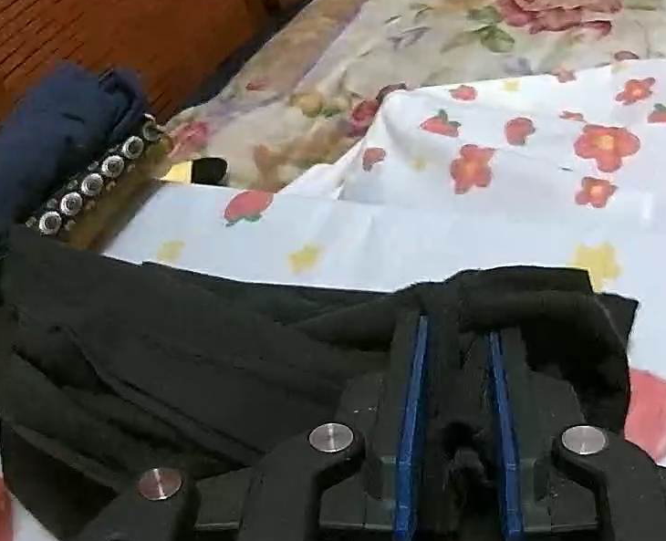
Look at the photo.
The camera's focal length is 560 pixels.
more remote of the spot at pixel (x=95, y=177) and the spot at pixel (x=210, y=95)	spot at pixel (x=210, y=95)
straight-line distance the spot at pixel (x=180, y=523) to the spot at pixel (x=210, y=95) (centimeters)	107.4
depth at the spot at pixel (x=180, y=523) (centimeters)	7.3
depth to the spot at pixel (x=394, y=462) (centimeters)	7.9
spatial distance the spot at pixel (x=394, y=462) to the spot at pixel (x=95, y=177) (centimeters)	33.9
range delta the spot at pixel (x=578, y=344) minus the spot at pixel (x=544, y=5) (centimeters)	-79.9
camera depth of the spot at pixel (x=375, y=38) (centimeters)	102.8
